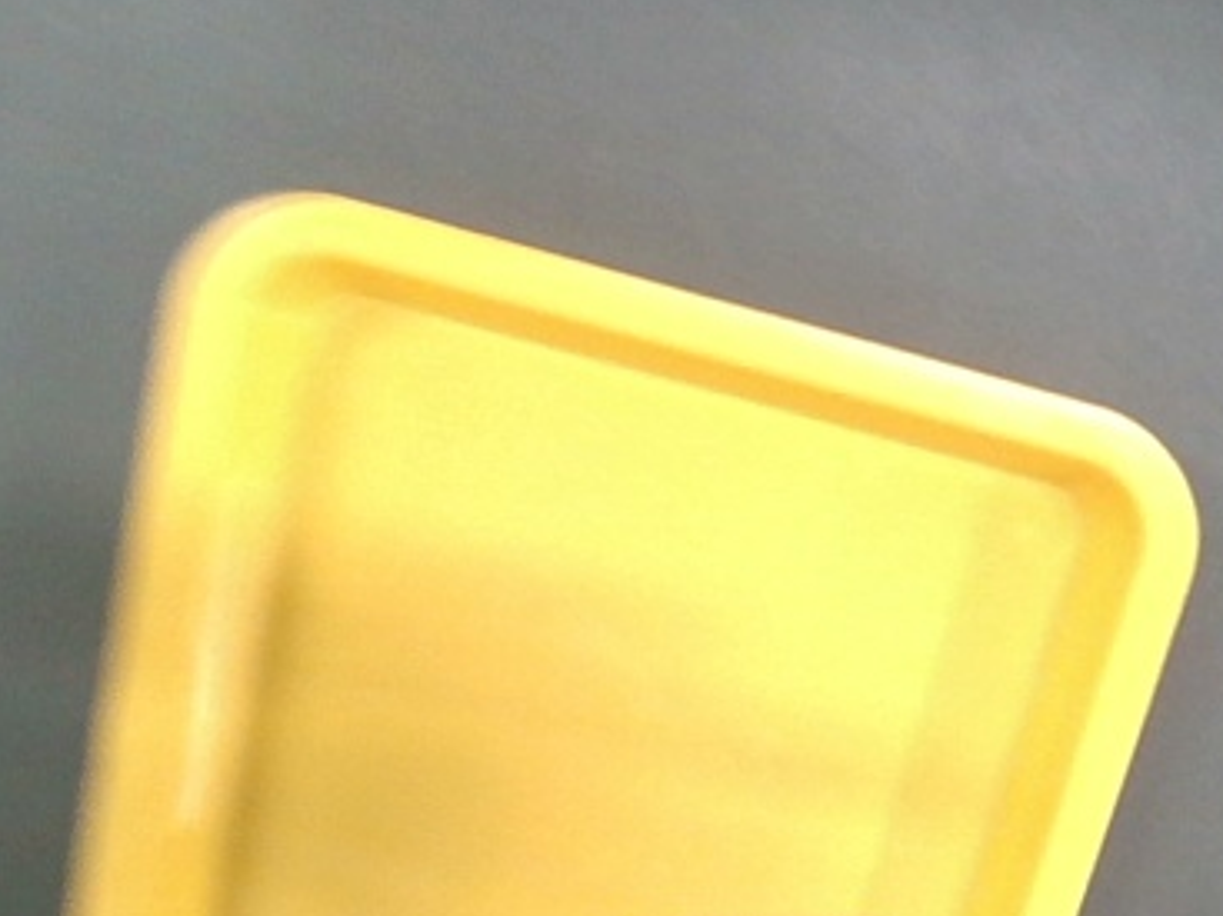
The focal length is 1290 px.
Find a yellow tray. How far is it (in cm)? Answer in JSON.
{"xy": [568, 604], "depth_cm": 36.1}
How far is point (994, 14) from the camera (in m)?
0.332
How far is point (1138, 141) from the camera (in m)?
0.340
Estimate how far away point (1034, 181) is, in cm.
34.2
